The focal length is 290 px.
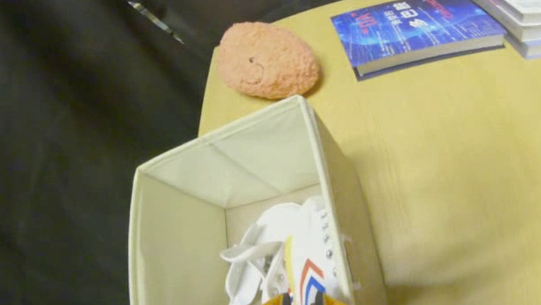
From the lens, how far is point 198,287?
0.284m

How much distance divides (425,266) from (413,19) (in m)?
0.421

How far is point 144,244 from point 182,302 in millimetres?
80

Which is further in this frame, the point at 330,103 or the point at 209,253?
the point at 330,103

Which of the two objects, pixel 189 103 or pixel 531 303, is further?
pixel 189 103

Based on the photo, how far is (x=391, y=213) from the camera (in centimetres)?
30.1

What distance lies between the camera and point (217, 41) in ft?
2.430

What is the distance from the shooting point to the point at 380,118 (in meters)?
0.372

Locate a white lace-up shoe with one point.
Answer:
(296, 258)

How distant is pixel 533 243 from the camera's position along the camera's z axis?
0.645 ft

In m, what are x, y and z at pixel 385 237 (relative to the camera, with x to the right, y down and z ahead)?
(0.126, 0.106, 0.290)

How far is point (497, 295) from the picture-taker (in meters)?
0.191

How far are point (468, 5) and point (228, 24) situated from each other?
56.5cm

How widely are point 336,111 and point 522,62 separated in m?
0.314

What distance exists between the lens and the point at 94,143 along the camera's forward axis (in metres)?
0.465

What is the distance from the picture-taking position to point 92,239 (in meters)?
0.409

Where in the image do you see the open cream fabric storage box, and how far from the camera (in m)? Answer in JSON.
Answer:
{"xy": [172, 249], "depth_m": 0.279}

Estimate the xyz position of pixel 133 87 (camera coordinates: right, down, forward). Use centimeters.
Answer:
(-29.8, -16.7, 57.1)

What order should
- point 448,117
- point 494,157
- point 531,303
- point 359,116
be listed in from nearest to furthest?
point 531,303, point 494,157, point 448,117, point 359,116
